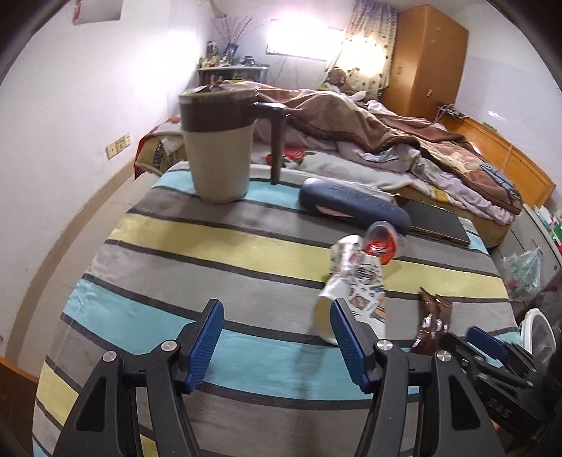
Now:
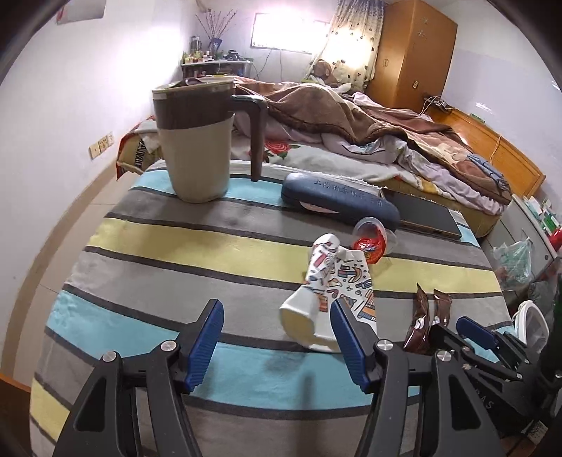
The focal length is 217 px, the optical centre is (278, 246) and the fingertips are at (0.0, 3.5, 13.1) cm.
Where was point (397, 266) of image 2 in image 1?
[406, 269]
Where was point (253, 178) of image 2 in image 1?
[272, 182]
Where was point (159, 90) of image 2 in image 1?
[185, 95]
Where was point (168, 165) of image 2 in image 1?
[192, 166]
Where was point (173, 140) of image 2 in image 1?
[197, 143]
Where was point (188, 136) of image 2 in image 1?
[212, 140]
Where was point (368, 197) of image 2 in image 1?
[381, 203]
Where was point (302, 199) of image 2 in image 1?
[318, 203]
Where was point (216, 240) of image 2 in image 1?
[236, 238]
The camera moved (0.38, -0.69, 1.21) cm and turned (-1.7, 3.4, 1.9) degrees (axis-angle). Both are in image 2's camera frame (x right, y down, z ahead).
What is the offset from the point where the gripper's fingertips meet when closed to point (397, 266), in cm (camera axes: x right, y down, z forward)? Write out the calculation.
In image 1: (406, 269)
Lens distortion: too large to triangulate
Estimated depth ≈ 20.9 cm
Right of the camera ≈ 12.8 cm
Down from the camera ≈ 2.2 cm
Offset = (right, down, depth) - fingertips = (12.8, 2.2, 20.9) - (0.0, 3.5, 13.1) = (12.8, -1.3, 7.8) cm
Between the fingers? no
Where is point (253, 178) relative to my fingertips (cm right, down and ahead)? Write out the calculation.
In image 1: (272, 182)
Lens distortion: small
With the camera's turn undone = (272, 182) rotated by (1.7, -3.4, -1.9) degrees = (257, 175)
Disparity in x = 257 - 253 = 4 px, too small to triangulate
Estimated depth ≈ 22.3 cm
Right of the camera ≈ -2.7 cm
Down from the camera ≈ -7.3 cm
Offset = (right, down, depth) - fingertips = (-2.7, -7.3, 22.3) - (0.0, 3.5, 13.1) = (-2.7, -10.8, 9.2) cm
Between the fingers? no
